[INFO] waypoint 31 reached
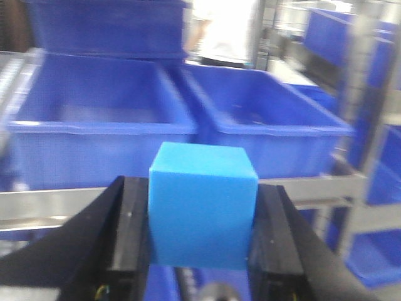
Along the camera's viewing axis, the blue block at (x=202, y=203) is four inches out.
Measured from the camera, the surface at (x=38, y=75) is thirty-two inches away.
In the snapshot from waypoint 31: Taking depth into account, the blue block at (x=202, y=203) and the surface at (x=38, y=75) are thirty-three inches apart.
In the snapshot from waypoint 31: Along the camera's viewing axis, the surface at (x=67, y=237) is three inches out.
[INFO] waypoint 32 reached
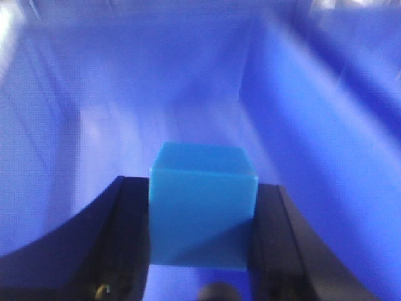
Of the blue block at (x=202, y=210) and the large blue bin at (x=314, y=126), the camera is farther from the large blue bin.
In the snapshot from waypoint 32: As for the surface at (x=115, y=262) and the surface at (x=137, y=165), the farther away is the surface at (x=137, y=165).
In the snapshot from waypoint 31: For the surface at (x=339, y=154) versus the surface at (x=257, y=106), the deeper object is the surface at (x=257, y=106).
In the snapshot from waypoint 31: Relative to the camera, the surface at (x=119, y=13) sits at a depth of thirty-five inches.
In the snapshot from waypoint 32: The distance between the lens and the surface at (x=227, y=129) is nineteen inches.
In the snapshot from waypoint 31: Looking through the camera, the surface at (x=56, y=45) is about thirty-six inches away.
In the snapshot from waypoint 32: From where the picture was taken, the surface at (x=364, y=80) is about thirteen inches away.
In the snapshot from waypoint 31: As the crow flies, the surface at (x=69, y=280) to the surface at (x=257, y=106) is thirty-nine inches.
